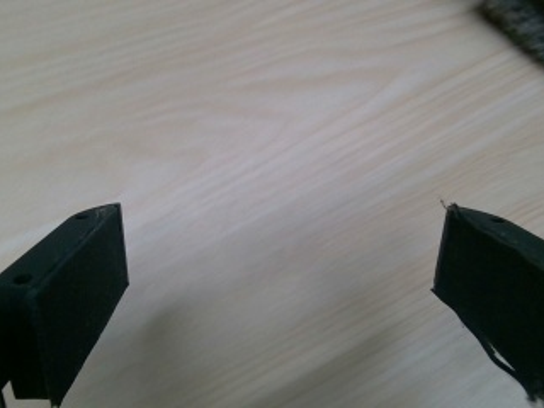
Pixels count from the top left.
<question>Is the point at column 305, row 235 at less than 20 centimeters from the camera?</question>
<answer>yes</answer>
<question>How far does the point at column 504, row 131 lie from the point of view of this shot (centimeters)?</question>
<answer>15.6 centimeters</answer>
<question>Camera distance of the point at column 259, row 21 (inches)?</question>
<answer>7.2 inches</answer>
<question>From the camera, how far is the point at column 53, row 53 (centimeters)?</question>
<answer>16.3 centimeters</answer>
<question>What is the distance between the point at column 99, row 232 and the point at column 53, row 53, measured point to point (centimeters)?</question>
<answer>12.9 centimeters</answer>
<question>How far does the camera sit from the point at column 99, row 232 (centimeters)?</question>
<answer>7.9 centimeters</answer>
